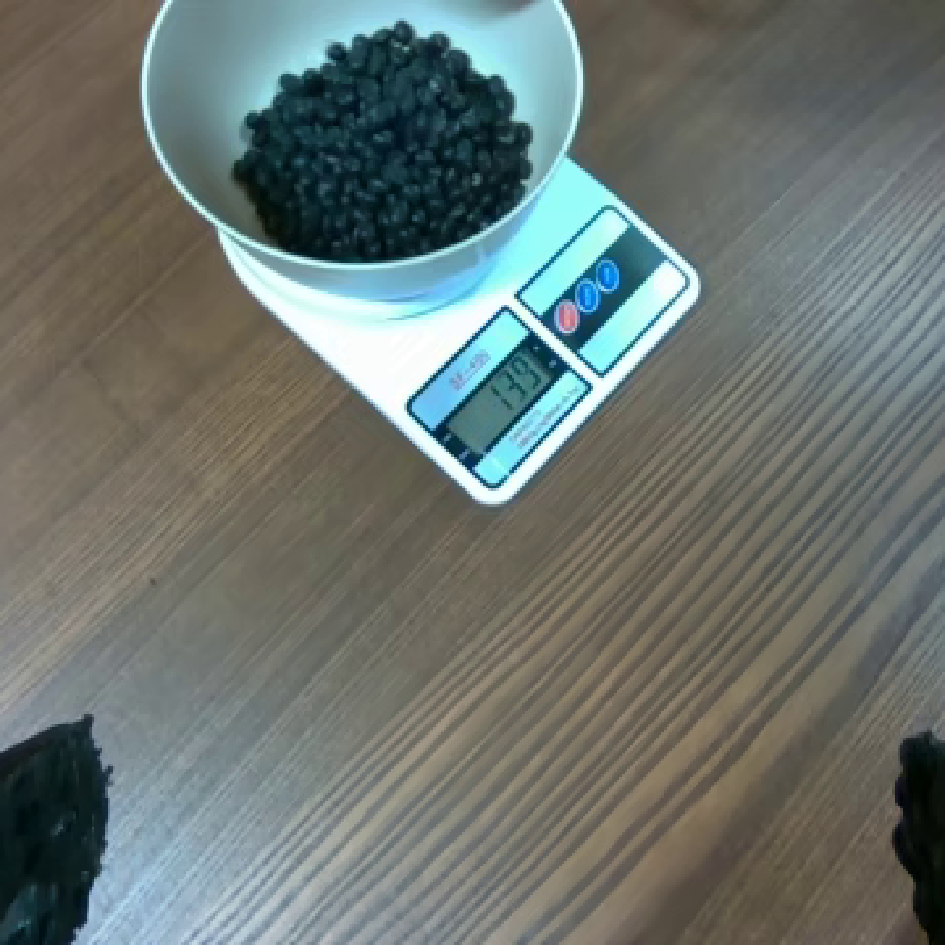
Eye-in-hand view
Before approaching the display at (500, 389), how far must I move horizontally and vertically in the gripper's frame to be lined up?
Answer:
Go 0.4 inches left and 2.5 inches down.
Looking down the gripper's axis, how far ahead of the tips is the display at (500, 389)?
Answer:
Something like 11.4 inches.
